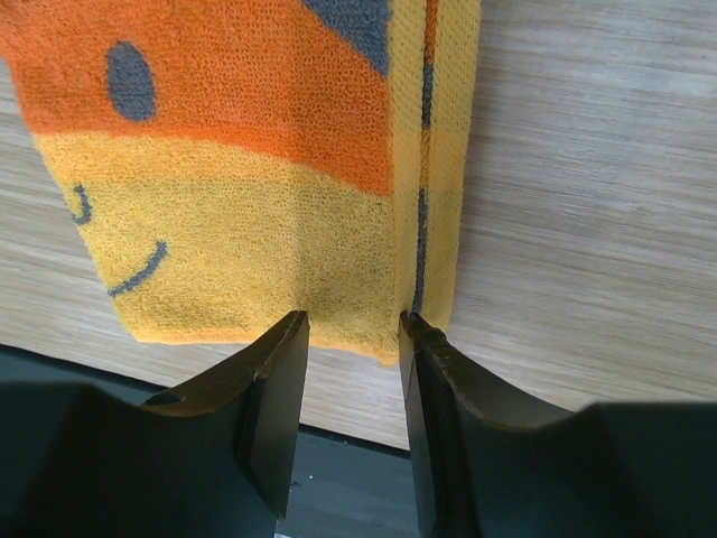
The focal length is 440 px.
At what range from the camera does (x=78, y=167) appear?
0.449 feet

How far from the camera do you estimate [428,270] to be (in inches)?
5.40

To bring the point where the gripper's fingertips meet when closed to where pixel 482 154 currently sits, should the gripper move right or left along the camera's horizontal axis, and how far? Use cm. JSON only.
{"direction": "right", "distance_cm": 3.6}

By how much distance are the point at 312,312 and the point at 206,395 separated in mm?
77

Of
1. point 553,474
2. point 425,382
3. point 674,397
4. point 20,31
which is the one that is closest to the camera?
point 553,474

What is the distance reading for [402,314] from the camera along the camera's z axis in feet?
0.472

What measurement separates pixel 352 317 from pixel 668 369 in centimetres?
10.6

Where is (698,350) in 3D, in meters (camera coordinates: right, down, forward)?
(0.107, 0.026, 0.137)

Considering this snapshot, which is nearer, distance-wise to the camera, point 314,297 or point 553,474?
point 553,474

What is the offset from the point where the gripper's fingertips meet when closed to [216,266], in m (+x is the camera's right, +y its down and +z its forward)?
(-0.047, -0.019, 0.002)

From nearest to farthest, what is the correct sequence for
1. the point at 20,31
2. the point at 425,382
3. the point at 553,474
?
1. the point at 553,474
2. the point at 425,382
3. the point at 20,31

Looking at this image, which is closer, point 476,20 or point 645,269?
point 476,20

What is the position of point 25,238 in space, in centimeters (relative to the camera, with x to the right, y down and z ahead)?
(-13.9, -1.3, 18.0)

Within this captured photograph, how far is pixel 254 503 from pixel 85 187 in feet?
0.378

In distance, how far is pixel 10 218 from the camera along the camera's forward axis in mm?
175

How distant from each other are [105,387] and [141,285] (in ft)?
0.329

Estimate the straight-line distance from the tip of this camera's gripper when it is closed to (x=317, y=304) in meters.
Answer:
0.013

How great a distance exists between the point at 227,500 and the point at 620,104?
0.388 feet

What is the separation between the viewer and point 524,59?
104mm

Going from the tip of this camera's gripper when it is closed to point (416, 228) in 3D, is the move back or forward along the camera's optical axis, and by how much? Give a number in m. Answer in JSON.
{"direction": "back", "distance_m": 0.021}

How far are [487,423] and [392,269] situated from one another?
87mm

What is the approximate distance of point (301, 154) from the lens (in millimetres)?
122

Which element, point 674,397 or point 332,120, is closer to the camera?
point 332,120

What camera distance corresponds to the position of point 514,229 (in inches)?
5.06

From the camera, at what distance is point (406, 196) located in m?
0.123

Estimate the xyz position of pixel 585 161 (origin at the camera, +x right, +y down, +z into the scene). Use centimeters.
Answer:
(5.9, -2.8, 11.4)

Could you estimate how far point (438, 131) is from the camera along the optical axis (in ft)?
0.374
